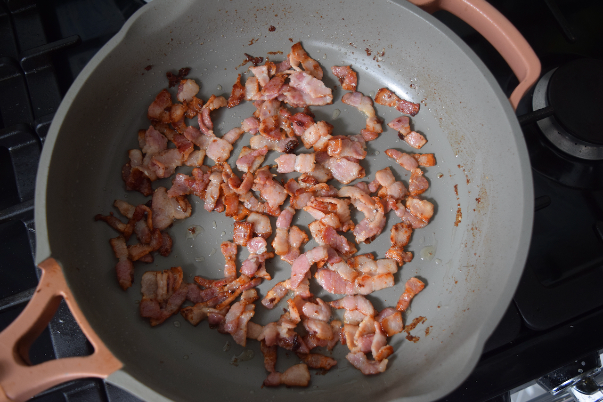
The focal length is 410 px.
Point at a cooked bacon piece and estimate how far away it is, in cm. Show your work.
Position in the image: (162, 294)
Opposite edges: (149, 320), (177, 266)
Apparent size = √((177 − 149)² + (320 − 266)²) = 61 px
True size ≈ 3.4 cm
Distance = focal length × true size ÷ apparent size = 410 × 3.4 ÷ 61 = 22.9 cm
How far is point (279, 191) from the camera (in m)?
0.243
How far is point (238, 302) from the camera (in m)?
0.232
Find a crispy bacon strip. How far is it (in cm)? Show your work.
Position in the image: (396, 102)
Opposite edges: (376, 93), (418, 111)
Apparent size = √((418 − 376)² + (111 − 93)²) = 46 px
True size ≈ 2.9 cm
Distance = focal length × true size ÷ apparent size = 410 × 2.9 ÷ 46 = 25.8 cm
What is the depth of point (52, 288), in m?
0.182
